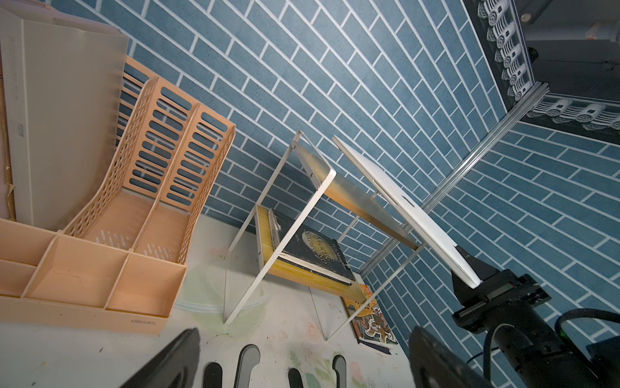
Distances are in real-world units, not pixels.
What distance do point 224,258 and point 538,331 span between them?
1.796 feet

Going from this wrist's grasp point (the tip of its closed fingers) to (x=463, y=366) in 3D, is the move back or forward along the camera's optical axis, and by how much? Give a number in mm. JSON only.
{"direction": "back", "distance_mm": 29}

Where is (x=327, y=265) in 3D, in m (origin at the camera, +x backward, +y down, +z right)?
(-0.464, 0.126, 0.048)

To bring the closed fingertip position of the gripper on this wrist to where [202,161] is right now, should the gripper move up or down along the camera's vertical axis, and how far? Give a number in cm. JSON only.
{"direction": "up", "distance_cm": 14.4}

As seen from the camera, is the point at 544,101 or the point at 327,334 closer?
the point at 327,334

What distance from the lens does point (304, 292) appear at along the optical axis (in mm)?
649

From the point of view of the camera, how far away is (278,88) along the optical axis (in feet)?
1.774

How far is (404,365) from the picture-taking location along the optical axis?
691mm

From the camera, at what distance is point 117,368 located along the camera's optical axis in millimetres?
289

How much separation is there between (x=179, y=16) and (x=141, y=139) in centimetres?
24.0

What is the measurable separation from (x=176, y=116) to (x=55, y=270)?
312 millimetres

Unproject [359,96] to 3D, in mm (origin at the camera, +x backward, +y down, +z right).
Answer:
(-610, -280, 153)

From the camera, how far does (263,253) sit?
394 millimetres

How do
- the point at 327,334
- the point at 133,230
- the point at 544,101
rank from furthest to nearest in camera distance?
the point at 544,101 → the point at 327,334 → the point at 133,230

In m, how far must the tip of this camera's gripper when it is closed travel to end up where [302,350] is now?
0.475

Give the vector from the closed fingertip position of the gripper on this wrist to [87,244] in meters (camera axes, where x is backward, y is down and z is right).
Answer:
(-0.192, 0.001, -0.288)

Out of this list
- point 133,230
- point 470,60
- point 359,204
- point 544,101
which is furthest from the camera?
point 544,101

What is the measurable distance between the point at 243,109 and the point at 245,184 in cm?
19.5

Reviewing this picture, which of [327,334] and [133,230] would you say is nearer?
[133,230]

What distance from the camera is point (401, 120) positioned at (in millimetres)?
688

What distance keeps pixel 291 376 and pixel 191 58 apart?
64.6 centimetres

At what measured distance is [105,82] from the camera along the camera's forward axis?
1.132ft

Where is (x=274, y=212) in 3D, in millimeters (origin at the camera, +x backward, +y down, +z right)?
(-499, 23, -70)

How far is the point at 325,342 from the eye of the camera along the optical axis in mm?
552

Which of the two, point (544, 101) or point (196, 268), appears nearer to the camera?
point (196, 268)

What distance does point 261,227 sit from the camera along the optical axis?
452 mm

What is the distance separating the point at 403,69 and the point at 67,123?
0.713 m
